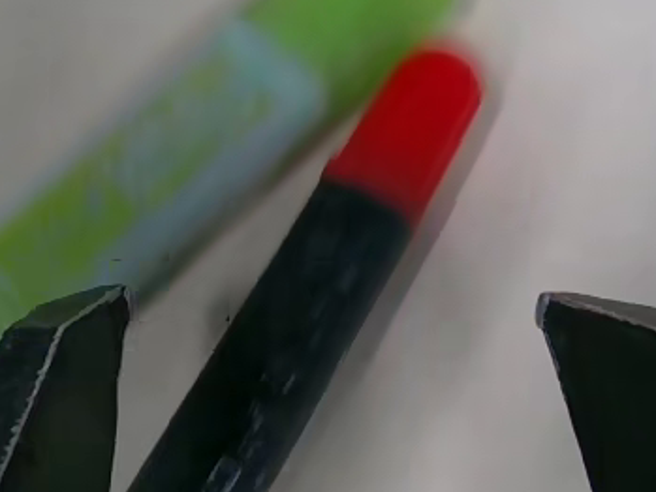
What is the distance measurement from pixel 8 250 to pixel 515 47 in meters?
0.099

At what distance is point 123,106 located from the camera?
13.5 centimetres

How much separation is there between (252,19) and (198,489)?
0.083 metres

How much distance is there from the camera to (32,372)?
6.8 cm

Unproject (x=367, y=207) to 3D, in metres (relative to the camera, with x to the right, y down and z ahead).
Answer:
(0.006, -0.006, 0.124)

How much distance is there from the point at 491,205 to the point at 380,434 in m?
0.045

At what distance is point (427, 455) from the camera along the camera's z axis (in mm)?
121

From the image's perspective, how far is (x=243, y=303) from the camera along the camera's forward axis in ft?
0.430

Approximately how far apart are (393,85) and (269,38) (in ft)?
0.080

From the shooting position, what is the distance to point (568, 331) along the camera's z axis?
10.0 cm

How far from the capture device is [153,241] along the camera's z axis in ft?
0.413

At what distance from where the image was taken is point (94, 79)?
0.445 ft

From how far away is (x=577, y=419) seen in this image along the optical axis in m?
0.096

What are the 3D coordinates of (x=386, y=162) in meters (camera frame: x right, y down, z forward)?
(0.010, -0.014, 0.127)

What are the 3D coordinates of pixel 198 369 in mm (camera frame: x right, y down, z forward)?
(-23, 21, 128)

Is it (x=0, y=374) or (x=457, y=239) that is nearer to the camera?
(x=0, y=374)

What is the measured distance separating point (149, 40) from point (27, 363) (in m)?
0.085

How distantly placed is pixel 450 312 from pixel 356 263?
0.020 metres

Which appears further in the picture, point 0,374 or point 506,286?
point 506,286

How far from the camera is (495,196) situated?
13.5 cm

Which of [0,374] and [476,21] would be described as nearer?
[0,374]
